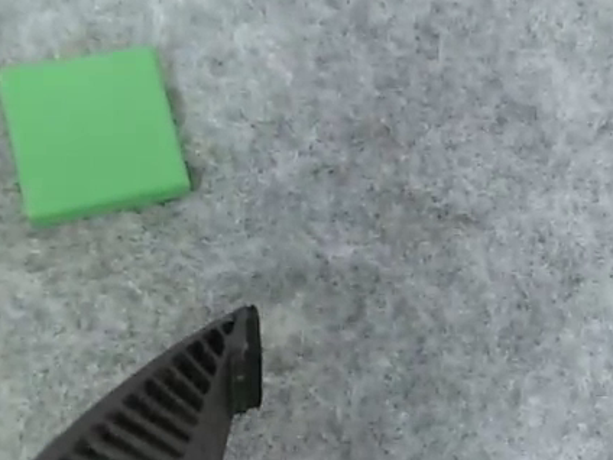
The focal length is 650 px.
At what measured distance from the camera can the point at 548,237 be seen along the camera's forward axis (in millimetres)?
180

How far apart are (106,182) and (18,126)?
23 mm

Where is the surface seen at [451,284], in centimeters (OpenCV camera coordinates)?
(3.7, 1.4, 16.8)

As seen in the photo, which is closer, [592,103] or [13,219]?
[13,219]

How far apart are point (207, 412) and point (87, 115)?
0.08m

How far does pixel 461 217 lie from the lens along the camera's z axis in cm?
17.4

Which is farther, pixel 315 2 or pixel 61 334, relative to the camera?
pixel 315 2

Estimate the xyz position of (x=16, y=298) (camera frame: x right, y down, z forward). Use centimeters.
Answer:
(-6.3, 1.5, 14.3)

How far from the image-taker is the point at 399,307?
6.44 inches

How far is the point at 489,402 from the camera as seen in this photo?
164 mm

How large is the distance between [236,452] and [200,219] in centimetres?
5.4

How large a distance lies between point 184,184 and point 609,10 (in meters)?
0.14

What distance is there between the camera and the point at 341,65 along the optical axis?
0.17 m

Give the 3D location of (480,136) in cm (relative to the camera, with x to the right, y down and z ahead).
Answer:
(4.8, -2.6, 18.1)

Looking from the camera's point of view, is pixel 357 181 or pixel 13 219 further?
pixel 357 181

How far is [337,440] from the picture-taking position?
0.15m

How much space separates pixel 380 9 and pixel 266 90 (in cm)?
4.2

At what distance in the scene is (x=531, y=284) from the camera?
0.574ft

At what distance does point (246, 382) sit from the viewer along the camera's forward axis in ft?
0.38

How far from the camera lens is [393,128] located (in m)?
0.17

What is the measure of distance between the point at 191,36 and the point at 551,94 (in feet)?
0.34
